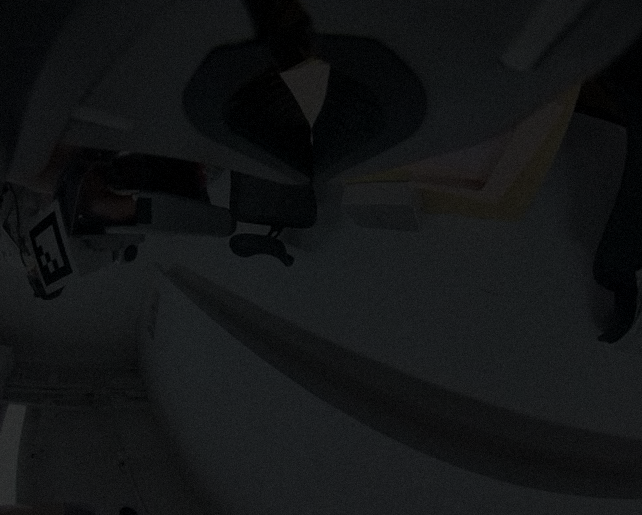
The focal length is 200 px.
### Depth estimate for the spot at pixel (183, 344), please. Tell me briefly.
Close to 128.7 centimetres.

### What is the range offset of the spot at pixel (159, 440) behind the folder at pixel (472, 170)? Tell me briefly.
That's about 83.6 centimetres.

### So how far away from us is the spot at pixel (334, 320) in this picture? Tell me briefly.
83.6 centimetres from the camera.

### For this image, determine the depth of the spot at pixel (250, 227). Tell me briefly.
It's 134.5 centimetres away.

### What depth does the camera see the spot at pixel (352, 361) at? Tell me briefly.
Somewhere near 74.2 centimetres.

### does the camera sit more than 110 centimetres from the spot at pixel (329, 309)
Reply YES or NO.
NO

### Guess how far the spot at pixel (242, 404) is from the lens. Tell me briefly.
About 80.0 centimetres from the camera.

